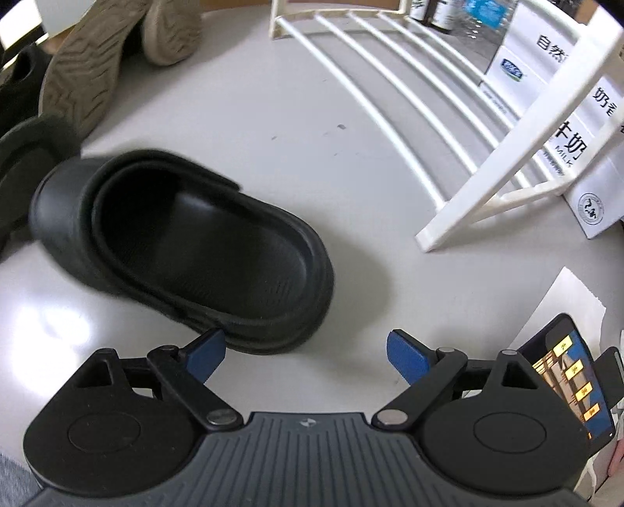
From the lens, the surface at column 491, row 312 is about 21.7 centimetres away.
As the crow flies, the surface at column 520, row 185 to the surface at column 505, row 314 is 16.1 centimetres.
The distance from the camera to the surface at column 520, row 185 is 26.4 centimetres.
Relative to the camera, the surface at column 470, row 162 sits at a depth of 22.5 centimetres.
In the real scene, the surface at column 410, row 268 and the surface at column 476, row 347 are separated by 9.0 centimetres, point to point.
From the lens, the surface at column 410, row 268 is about 22.7 centimetres away.
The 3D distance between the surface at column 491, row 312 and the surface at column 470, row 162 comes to 13.7 centimetres.
